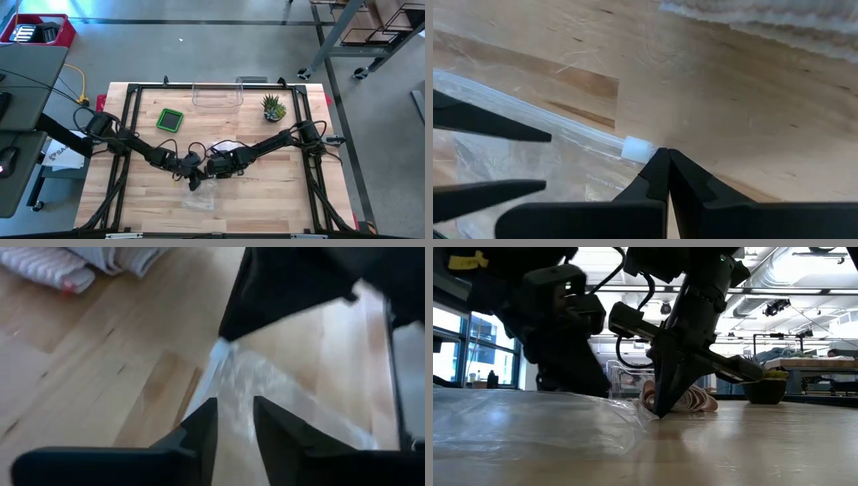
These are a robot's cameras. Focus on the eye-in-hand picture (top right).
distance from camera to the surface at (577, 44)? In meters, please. 0.106m.
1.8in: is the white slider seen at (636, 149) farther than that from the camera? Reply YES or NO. YES.
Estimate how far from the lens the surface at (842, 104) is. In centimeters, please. 7.7cm.
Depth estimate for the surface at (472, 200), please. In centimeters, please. 8.4cm.
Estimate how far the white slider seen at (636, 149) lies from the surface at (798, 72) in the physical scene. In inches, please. 3.1in.
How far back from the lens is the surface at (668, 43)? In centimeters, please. 9.0cm.
